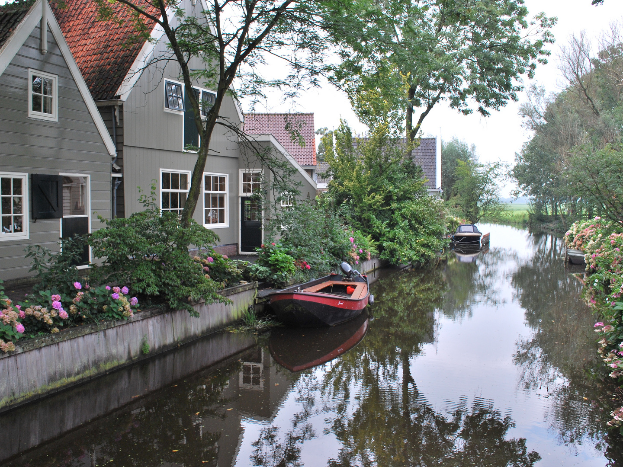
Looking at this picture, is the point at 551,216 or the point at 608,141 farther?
the point at 551,216

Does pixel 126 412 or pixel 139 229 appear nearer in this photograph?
pixel 126 412

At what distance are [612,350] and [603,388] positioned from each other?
74 cm

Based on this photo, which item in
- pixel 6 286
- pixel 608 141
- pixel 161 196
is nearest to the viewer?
pixel 6 286

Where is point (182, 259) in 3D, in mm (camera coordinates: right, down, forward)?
(-2282, 463, 8821)

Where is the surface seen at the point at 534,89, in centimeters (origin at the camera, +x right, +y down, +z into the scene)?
(2139, -1386, 4796)

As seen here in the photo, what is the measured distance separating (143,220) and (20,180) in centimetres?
304

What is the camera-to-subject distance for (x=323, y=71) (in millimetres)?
11469

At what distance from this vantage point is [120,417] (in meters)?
6.48

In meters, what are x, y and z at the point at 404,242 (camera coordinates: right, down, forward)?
(4.01, 0.38, 21.59)

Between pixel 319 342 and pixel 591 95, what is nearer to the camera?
pixel 319 342

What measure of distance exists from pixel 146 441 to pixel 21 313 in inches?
91.6

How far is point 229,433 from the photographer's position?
20.0ft

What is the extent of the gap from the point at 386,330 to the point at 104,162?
25.1 ft

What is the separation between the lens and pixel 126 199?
12.6 m

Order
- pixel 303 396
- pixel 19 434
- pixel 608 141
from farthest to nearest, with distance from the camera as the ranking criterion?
1. pixel 608 141
2. pixel 303 396
3. pixel 19 434

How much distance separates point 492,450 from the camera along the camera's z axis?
582 centimetres

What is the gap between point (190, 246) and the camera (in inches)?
573

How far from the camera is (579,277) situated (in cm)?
1985

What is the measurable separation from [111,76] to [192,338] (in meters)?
7.42

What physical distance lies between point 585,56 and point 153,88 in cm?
3104

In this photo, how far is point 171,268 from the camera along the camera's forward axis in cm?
879

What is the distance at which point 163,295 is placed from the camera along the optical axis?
8.83 meters
